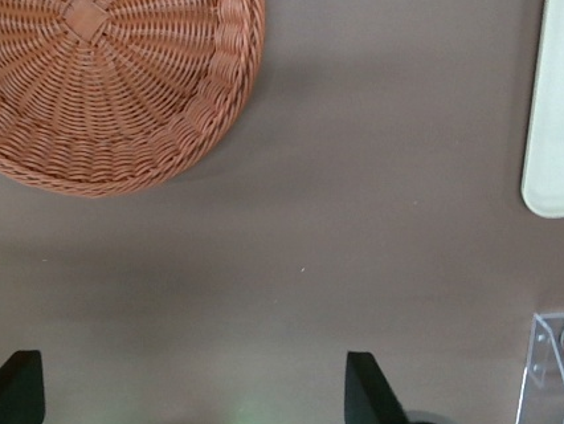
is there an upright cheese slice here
no
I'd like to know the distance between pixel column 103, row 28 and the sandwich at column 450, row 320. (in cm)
no sandwich in view
